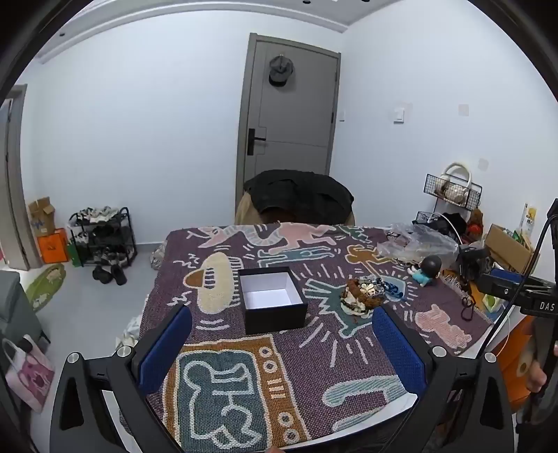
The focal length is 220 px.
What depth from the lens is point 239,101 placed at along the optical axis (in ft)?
4.844

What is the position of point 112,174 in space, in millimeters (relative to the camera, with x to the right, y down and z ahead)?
(-1474, -600, 1384)

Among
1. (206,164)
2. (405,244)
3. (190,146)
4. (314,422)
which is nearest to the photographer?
(314,422)

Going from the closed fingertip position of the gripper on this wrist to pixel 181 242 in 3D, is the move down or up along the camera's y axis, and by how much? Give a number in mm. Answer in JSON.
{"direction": "up", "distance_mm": 34}

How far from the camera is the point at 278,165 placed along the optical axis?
184.3 cm

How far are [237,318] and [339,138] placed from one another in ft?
6.113

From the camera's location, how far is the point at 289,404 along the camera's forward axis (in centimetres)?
22.7

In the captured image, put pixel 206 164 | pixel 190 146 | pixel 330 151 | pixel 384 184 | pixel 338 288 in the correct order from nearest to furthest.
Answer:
pixel 338 288 → pixel 384 184 → pixel 190 146 → pixel 206 164 → pixel 330 151

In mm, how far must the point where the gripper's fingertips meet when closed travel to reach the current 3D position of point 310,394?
214

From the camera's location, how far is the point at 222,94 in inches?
55.44

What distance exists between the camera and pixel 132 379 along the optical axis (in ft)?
0.164

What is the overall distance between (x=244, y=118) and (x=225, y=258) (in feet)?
4.850

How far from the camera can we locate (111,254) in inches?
56.91

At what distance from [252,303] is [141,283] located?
4.880ft

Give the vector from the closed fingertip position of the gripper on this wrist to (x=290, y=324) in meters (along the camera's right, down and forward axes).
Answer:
(0.017, 0.106, 0.218)

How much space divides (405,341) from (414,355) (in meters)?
0.011

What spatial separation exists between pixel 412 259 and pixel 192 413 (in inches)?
24.88

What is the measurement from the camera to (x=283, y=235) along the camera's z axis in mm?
686

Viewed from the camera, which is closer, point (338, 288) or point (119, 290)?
point (338, 288)

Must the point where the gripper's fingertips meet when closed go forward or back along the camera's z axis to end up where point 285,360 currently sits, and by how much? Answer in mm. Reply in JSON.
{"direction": "forward", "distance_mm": 163}

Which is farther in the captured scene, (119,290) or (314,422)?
(119,290)

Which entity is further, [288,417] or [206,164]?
[206,164]

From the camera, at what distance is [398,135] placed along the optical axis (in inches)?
42.89

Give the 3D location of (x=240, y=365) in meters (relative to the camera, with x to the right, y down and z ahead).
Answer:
(-0.060, 0.182, 0.277)

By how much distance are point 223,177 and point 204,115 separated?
1.883ft

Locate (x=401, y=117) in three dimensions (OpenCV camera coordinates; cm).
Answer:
(75.9, -78.8, 102.6)

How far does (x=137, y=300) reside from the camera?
1.267 metres
